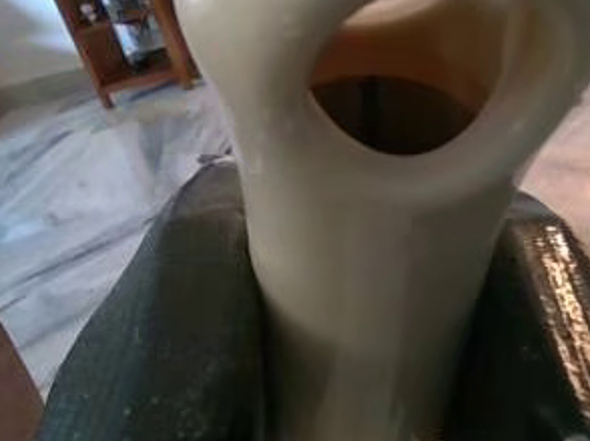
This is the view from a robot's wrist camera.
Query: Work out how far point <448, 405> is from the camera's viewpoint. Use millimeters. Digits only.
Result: 81
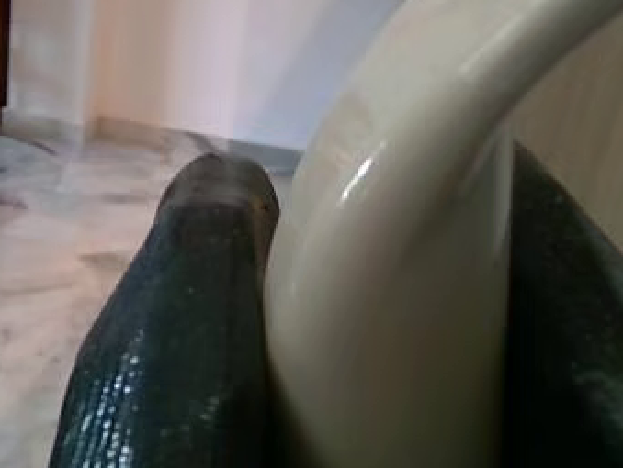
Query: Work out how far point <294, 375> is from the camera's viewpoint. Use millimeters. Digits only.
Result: 64
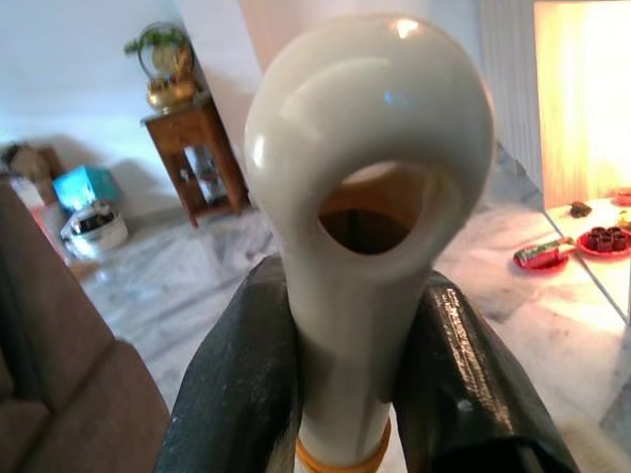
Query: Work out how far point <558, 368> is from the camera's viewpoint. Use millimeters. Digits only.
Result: 1039
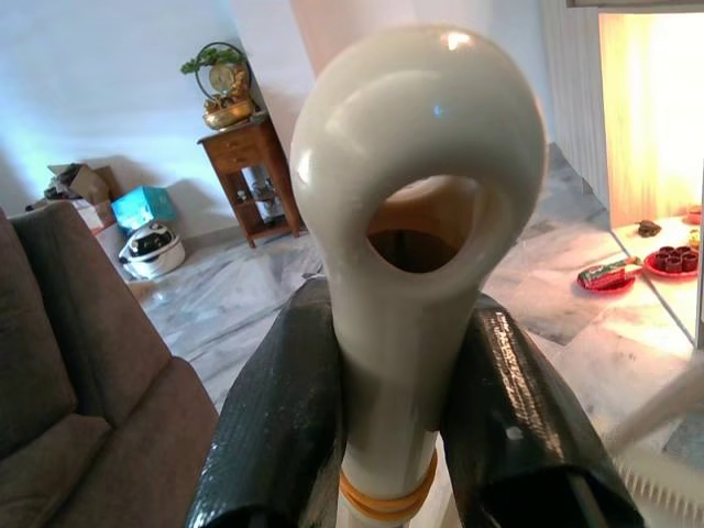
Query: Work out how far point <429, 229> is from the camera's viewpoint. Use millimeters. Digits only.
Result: 65
